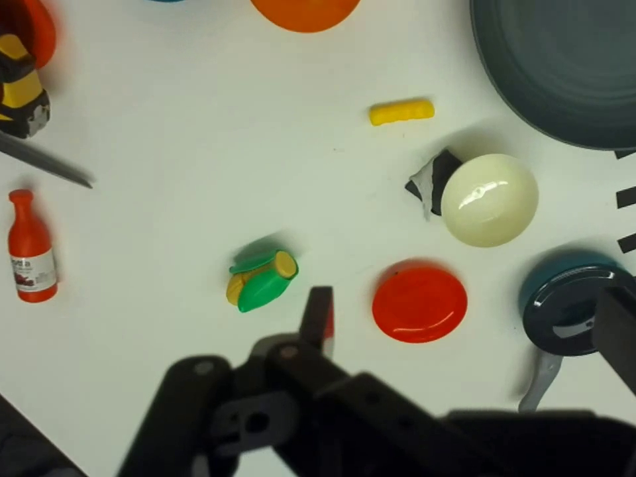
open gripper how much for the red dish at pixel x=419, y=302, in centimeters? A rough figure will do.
Best guess: 10 centimeters.

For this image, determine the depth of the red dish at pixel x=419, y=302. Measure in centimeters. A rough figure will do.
That's 50 centimeters.

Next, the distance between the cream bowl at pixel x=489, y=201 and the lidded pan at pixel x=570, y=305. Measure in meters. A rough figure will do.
I'd say 0.14 meters.

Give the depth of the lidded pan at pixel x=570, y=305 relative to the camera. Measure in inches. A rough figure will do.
I'd estimate 19 inches.

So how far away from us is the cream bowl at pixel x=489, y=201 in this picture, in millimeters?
About 420 millimeters.

